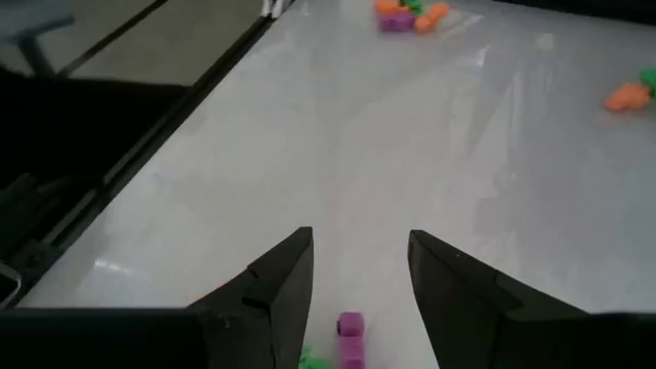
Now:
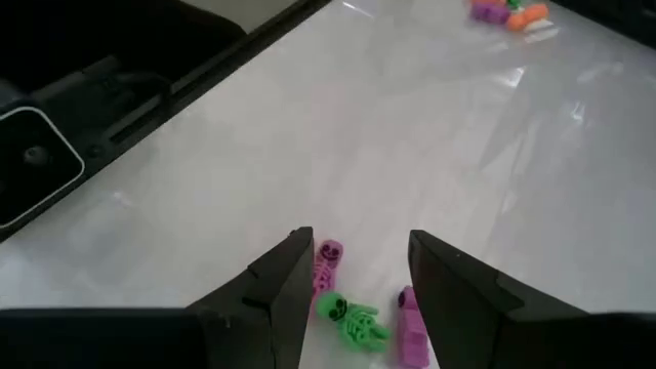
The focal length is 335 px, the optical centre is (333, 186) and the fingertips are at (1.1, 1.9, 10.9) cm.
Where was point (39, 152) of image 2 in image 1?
out of view
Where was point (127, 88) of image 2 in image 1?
[54, 194]
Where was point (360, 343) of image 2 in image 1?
out of view
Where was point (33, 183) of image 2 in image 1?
out of view
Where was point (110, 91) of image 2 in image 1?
[36, 203]
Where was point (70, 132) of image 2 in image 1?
[9, 252]
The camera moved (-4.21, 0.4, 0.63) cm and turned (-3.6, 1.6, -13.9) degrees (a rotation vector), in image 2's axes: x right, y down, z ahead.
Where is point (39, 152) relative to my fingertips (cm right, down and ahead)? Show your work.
In image 1: out of view, so can't triangulate
Depth by eye: about 14.0 cm
Right of the camera: about -12.5 cm
Down from the camera: about -1.5 cm
Offset = (right, down, depth) - fingertips = (-12.5, -1.5, 14.0) - (1.1, 1.9, 10.9) = (-13.6, -3.4, 3.1) cm
Between the fingers? no
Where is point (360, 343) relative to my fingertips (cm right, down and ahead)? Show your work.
In image 1: out of view, so can't triangulate
Depth by eye: about 13.7 cm
Right of the camera = (x - centre x) * depth / focal length = (360 - 333) * 13.7 / 335 = 1.1 cm
Down from the camera = (y - centre y) * depth / focal length = (343 - 186) * 13.7 / 335 = 6.4 cm
Offset = (right, down, depth) - fingertips = (1.1, 6.4, 13.7) - (1.1, 1.9, 10.9) = (0.0, 4.5, 2.8) cm
Between the fingers? no
